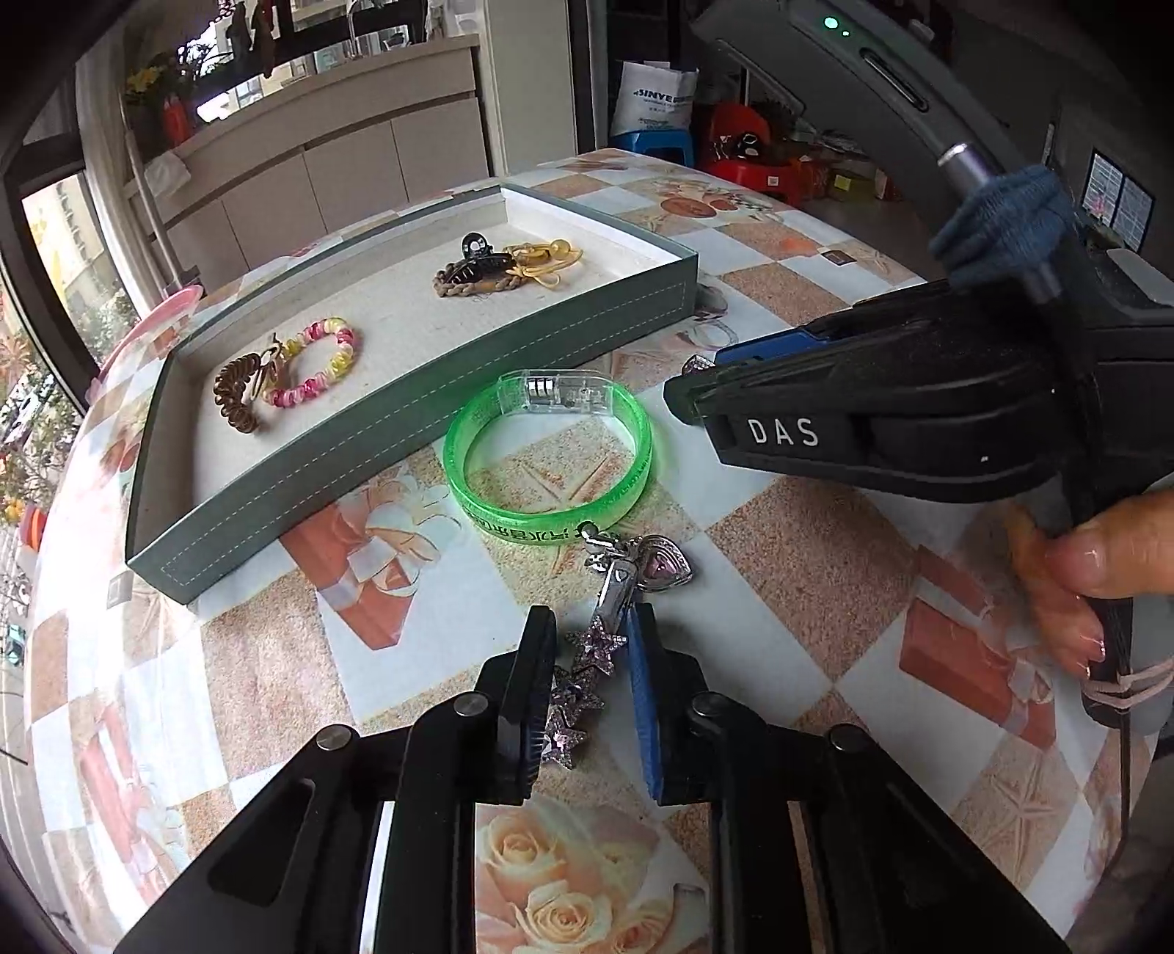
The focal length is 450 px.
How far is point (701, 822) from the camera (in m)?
0.10
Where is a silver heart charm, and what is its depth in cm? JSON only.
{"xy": [662, 568], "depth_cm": 13.4}
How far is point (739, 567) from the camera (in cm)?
13.9
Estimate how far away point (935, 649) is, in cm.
11.5
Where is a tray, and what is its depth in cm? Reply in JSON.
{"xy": [397, 409], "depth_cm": 15.1}
